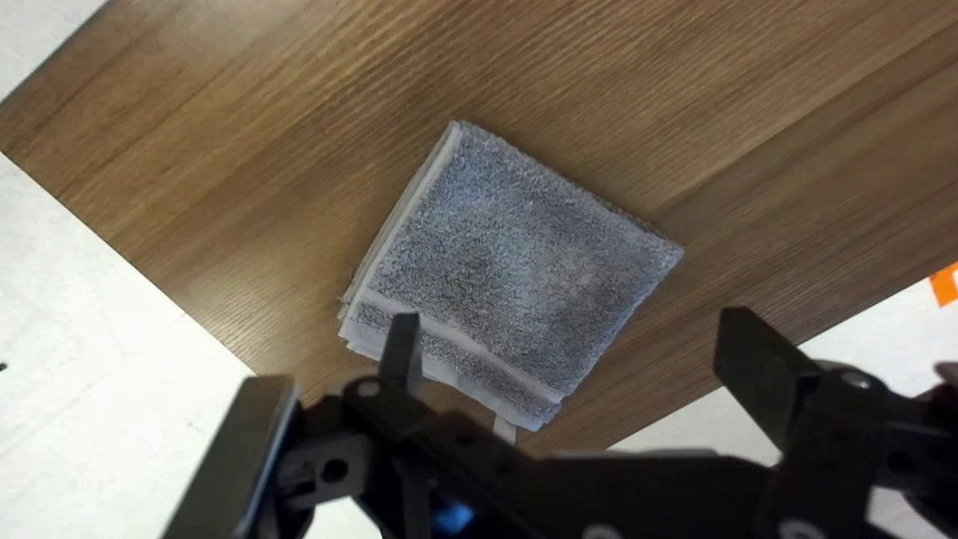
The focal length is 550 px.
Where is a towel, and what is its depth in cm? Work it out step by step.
Location: (524, 266)
Endpoints: (386, 220), (604, 349)
Span in pixels = sqrt((604 - 386)**2 + (349 - 220)**2) = 253 px
Physical span ~ 16.4 cm
Depth = focal length * physical span / span in pixels = 550 * 16.4 / 253 = 35.7 cm
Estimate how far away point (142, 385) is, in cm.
122.7
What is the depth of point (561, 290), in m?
0.353
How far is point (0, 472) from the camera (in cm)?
132.6
